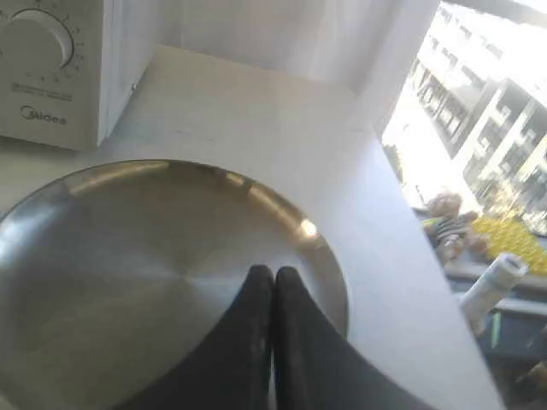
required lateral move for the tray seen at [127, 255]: Left
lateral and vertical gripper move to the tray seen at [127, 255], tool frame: 4.1 inches to the left, 3.3 inches down
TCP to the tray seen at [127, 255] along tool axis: 7.0 inches
